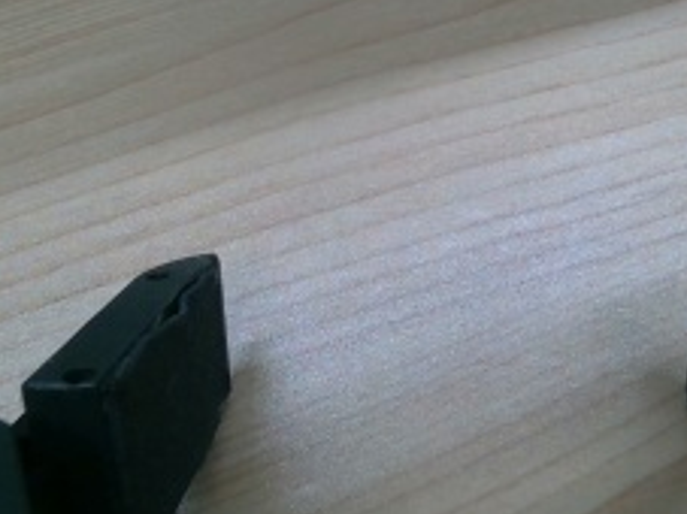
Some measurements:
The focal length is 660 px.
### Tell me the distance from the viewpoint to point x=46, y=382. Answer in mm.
Around 63 mm.

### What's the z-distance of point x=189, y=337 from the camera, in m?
Roughly 0.079 m.

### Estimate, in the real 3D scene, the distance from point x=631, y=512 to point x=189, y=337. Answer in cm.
Around 6.7 cm.

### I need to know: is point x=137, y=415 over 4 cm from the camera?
Yep.

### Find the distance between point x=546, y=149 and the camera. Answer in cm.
About 12.4 cm.

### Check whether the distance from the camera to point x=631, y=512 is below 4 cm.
Nope.

